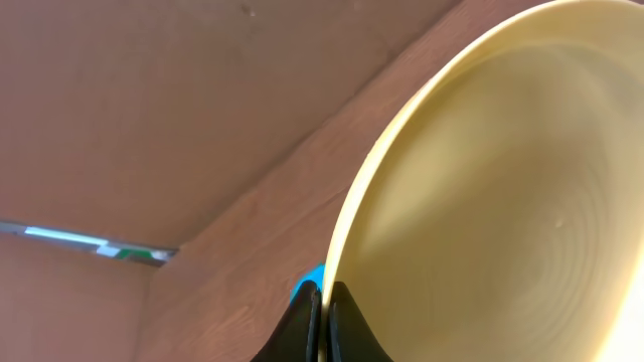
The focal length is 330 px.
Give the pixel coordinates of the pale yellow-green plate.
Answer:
[503, 191]

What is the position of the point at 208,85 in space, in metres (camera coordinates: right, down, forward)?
(-0.182, -0.153, 0.518)

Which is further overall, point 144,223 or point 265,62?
point 144,223

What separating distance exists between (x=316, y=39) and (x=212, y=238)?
50.0 cm

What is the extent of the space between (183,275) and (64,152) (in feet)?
1.223

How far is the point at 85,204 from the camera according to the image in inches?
27.11

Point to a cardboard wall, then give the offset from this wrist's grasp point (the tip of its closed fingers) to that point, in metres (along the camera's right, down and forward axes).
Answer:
(151,101), offset (-0.274, -0.164, 0.426)

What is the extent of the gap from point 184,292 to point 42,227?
346 millimetres

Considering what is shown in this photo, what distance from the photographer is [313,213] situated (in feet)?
1.766

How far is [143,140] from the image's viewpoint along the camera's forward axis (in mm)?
579

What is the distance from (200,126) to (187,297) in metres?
0.398

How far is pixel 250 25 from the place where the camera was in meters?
0.458

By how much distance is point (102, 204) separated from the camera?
69.7 centimetres

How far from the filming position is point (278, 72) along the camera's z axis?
20.56 inches

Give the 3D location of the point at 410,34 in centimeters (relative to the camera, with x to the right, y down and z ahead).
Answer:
(13.7, -23.3, 51.3)

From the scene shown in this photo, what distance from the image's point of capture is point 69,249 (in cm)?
84.0

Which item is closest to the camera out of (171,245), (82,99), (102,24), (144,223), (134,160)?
(102,24)

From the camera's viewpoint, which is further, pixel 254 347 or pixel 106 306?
pixel 106 306

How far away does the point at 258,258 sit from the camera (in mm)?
596
